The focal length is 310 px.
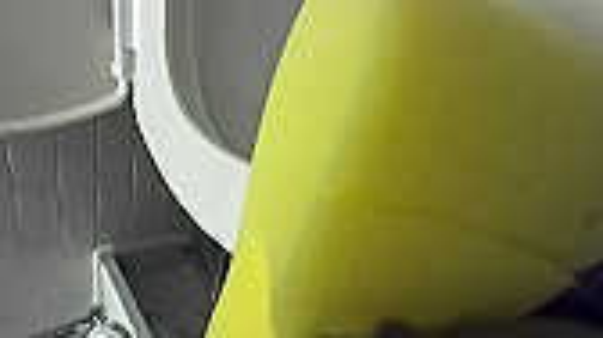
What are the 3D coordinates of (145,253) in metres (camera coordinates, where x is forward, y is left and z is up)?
(0.930, 0.439, -0.242)

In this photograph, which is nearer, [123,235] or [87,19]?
[87,19]

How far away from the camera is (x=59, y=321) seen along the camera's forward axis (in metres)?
0.905

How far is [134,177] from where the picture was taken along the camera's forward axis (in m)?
0.821

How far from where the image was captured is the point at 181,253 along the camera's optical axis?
3.381 ft

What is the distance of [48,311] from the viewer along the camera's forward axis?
864mm

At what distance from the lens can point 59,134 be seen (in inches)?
25.84

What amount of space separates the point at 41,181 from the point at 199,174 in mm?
602

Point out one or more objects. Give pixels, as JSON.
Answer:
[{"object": "sponge", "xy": [432, 163]}]

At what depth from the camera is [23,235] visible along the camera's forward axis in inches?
28.20

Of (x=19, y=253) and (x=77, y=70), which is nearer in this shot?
(x=77, y=70)

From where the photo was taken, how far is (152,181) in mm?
860

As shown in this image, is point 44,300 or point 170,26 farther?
point 44,300

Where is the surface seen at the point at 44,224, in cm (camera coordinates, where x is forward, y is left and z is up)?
(73.5, 58.6, -12.5)

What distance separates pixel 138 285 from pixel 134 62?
2.631 ft

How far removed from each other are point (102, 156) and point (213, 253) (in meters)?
0.592

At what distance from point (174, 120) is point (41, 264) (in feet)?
2.430

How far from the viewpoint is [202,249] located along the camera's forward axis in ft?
3.750
